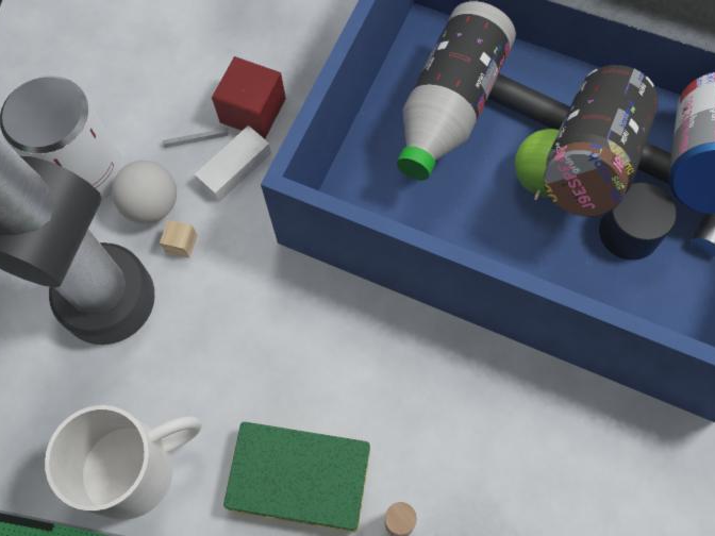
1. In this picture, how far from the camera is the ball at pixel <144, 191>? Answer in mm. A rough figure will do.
about 739 mm
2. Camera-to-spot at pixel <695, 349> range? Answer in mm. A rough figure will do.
about 611 mm
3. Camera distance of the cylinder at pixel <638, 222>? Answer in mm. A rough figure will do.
about 722 mm
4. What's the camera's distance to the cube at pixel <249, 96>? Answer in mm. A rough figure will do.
about 777 mm
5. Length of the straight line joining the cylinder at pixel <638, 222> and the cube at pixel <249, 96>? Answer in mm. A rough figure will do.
about 357 mm
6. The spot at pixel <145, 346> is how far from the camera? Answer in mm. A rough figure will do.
about 746 mm
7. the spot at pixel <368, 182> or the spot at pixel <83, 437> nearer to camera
the spot at pixel <83, 437>
